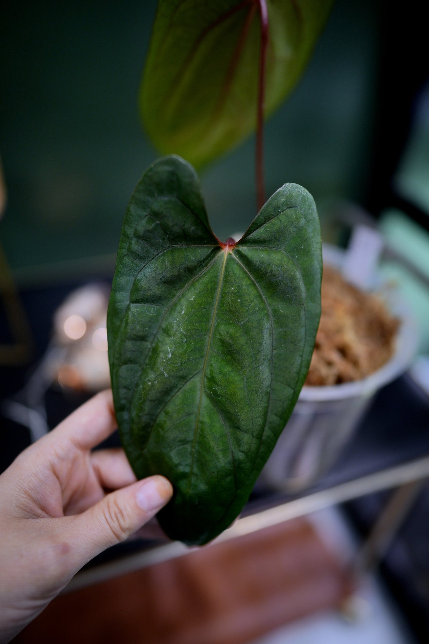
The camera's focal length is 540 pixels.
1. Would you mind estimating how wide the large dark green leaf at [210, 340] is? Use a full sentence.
Width-wise, the large dark green leaf at [210, 340] comes in at 88 mm.
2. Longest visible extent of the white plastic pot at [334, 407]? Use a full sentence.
The estimated length of the white plastic pot at [334, 407] is 140 mm.
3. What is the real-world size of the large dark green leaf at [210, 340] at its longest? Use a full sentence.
Based on the photo, the length of the large dark green leaf at [210, 340] is estimated at 162 mm.
